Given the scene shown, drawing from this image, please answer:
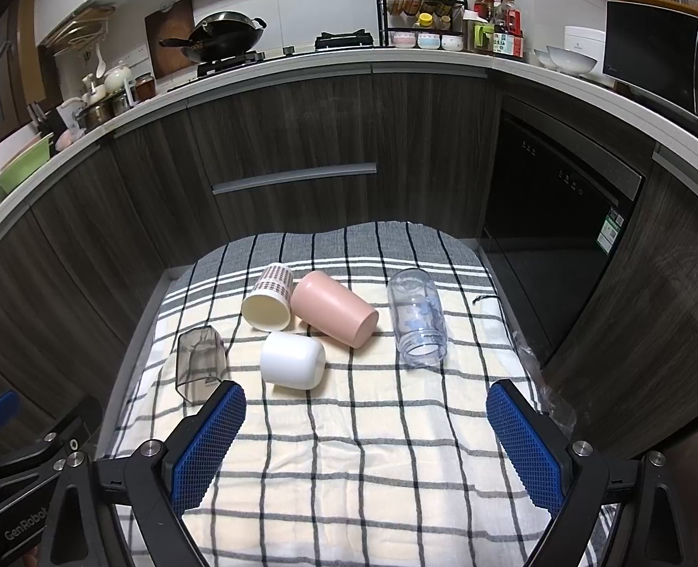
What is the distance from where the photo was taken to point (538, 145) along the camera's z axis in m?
0.619

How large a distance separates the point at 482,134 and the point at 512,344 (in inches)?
31.11

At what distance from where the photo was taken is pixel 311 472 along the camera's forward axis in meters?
0.295

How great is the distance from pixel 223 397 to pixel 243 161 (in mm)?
1019

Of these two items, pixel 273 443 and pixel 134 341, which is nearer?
pixel 273 443

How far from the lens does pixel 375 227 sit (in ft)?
2.019

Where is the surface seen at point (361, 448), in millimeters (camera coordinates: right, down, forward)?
(12, 187, 313)

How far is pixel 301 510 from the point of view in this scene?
0.262 metres

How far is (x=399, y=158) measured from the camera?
960 mm

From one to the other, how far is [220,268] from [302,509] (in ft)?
1.509

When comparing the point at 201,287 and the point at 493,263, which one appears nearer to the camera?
the point at 201,287

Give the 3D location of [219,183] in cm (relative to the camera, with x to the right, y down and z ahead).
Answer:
(-46.9, -36.1, 100.0)

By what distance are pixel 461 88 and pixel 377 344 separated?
32.89 inches

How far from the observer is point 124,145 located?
829 mm

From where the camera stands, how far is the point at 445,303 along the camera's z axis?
456 millimetres

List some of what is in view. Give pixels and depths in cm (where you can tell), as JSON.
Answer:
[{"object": "smoky square cup", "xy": [200, 359], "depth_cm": 39.1}, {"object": "dishwasher", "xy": [551, 214], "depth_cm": 62.5}, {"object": "clear bottle-like cup", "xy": [416, 315]}, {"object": "white cup", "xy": [293, 359], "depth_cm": 34.3}, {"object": "pink cup", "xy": [335, 307], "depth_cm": 39.6}, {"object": "patterned cream cup", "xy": [269, 297], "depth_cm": 41.2}]

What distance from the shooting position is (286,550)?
228 mm
